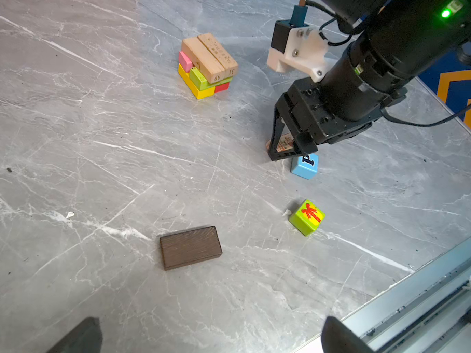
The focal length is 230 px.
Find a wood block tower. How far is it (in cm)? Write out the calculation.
Pixel: (207, 65)
Edge pixels: (183, 79), (225, 50)
Apparent span = sqrt((225 - 183)**2 + (79 - 50)**2) = 51 px
True span ~ 7.3 cm
Distance = focal length * true span / apparent span = 230 * 7.3 / 51 = 32.9 cm
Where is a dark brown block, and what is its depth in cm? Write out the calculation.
Pixel: (189, 248)
Edge pixels: (162, 254), (219, 241)
Apparent span = sqrt((219 - 162)**2 + (254 - 241)**2) = 58 px
True span ~ 5.9 cm
Distance = focal length * true span / apparent span = 230 * 5.9 / 58 = 23.4 cm
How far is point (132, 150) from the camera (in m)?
0.287
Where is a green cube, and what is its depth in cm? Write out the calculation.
Pixel: (307, 219)
Edge pixels: (297, 228), (317, 208)
Apparent span = sqrt((317 - 297)**2 + (228 - 208)**2) = 28 px
True span ~ 3.3 cm
Distance = focal length * true span / apparent span = 230 * 3.3 / 28 = 27.1 cm
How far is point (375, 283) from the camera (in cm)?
27.3
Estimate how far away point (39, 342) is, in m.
0.190
